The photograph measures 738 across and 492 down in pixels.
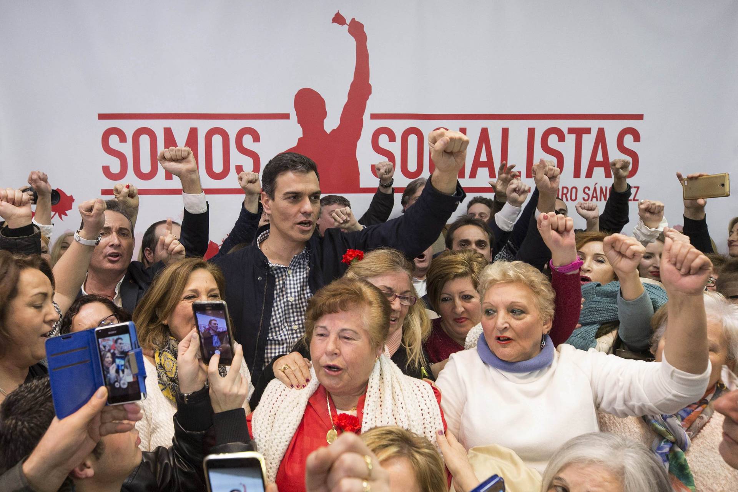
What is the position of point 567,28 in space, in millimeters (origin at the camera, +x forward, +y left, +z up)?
(4215, -1410, 1543)

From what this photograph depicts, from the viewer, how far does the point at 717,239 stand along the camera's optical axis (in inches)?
174

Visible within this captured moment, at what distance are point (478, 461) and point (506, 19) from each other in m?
3.28

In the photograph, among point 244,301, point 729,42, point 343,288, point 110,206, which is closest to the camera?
point 343,288

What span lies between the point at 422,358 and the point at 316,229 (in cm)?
146

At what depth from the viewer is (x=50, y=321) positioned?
6.41 feet

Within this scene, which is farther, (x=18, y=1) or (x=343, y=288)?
(x=18, y=1)

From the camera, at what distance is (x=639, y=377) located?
2008mm

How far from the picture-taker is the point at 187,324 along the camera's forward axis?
7.92 feet

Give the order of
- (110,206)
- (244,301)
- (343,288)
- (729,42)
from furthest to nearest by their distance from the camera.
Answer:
(729,42)
(110,206)
(244,301)
(343,288)

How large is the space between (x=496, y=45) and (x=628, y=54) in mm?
962

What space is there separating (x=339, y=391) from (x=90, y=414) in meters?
0.84

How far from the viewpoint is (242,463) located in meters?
1.15

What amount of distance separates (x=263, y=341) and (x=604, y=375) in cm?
148

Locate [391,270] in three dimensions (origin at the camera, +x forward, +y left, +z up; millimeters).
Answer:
(2572, -96, -104)

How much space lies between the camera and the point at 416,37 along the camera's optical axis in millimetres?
4121

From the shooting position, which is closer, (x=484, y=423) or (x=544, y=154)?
(x=484, y=423)

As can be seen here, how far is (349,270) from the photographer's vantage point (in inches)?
104

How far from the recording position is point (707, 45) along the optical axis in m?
4.31

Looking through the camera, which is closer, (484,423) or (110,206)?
(484,423)

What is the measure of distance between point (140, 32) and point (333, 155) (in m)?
1.52

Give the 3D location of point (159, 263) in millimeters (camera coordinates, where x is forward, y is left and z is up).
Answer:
(3281, 1155, -94)

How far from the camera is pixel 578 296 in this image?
234 cm
